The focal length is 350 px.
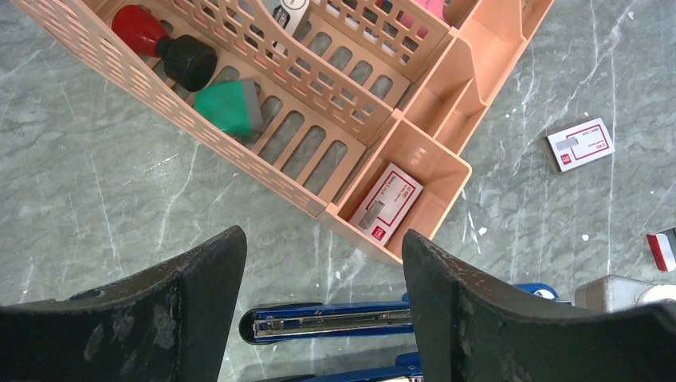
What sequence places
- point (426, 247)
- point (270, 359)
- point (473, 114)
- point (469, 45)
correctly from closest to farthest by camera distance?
point (426, 247), point (469, 45), point (270, 359), point (473, 114)

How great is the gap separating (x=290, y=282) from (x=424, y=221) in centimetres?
12.5

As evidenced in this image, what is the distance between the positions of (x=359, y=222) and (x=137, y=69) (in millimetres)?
193

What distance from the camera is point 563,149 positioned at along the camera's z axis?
342 millimetres

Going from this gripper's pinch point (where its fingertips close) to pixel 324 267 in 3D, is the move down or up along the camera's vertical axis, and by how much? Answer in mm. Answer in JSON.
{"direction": "down", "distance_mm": 48}

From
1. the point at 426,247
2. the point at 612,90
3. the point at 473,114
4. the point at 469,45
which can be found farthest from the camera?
the point at 612,90

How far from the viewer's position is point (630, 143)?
36.6cm

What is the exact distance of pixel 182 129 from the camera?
0.983 ft

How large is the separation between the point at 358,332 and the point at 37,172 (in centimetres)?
29.3

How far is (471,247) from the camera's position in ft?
1.064

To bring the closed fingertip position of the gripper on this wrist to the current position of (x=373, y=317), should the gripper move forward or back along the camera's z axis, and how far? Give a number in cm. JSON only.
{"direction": "forward", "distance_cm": 12.8}

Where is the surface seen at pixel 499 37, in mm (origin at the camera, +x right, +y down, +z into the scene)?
(155, -149, 326)

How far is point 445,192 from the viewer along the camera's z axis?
0.256 m

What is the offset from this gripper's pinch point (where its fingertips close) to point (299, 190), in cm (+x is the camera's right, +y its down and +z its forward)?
(-1.8, -1.9, 7.0)

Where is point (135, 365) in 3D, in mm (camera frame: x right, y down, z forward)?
(-40, 34, 68)

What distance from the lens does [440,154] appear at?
24.7 centimetres

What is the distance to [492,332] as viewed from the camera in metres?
0.063

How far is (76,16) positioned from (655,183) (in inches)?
20.18

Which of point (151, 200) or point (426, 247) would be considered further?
point (151, 200)

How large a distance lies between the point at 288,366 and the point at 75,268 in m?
0.191

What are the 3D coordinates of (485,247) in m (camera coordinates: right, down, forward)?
(0.141, 0.052, 0.326)

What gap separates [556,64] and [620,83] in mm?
80

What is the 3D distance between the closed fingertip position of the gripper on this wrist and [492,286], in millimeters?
78

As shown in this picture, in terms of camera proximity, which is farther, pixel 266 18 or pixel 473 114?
pixel 473 114

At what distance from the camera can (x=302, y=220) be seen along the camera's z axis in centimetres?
30.5

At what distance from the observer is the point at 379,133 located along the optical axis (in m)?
0.266
